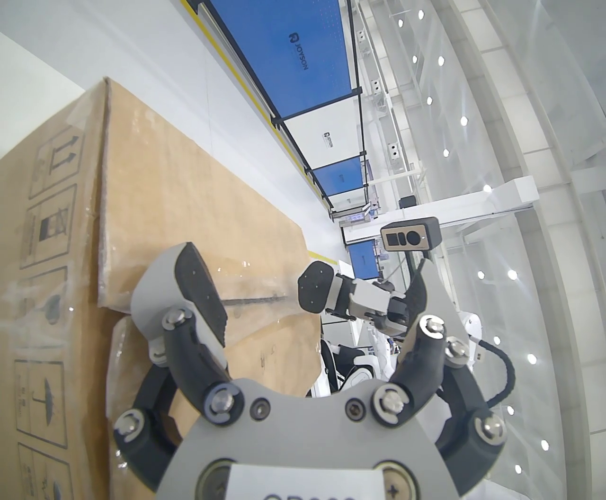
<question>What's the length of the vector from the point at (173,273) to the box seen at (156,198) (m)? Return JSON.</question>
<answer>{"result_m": 0.06}</answer>
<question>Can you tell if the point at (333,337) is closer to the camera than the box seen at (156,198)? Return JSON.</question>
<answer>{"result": false}</answer>
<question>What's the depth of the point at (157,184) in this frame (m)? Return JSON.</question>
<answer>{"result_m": 0.12}</answer>
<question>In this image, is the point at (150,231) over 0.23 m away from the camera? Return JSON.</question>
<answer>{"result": false}</answer>
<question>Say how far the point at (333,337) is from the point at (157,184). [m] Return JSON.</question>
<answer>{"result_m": 3.02}</answer>
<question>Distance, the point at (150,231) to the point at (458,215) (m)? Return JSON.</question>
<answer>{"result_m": 7.81}</answer>
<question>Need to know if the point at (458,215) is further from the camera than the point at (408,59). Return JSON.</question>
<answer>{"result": false}</answer>
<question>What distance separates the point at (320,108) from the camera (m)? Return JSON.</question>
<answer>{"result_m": 2.78}</answer>
